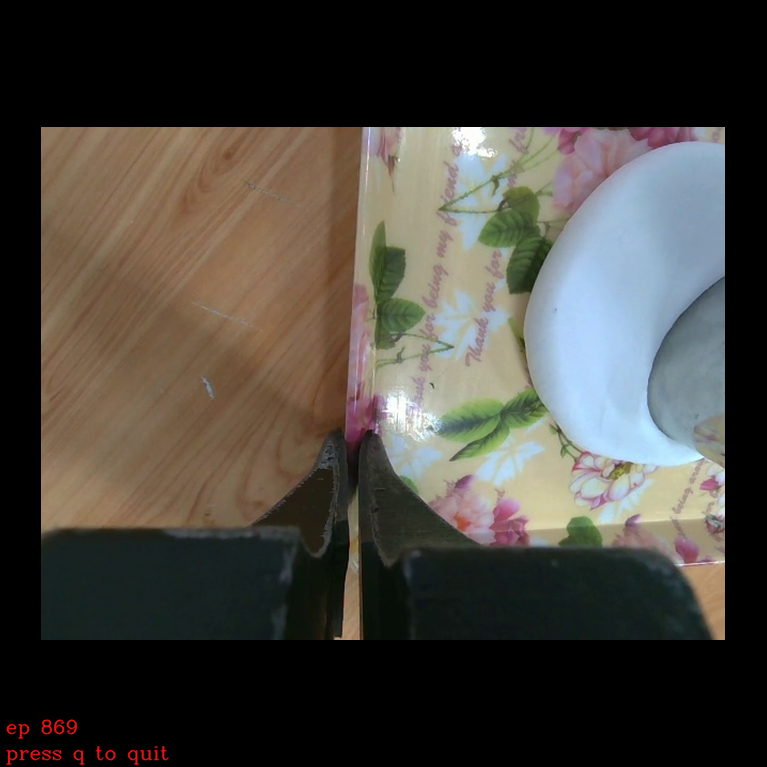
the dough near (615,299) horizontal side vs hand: right
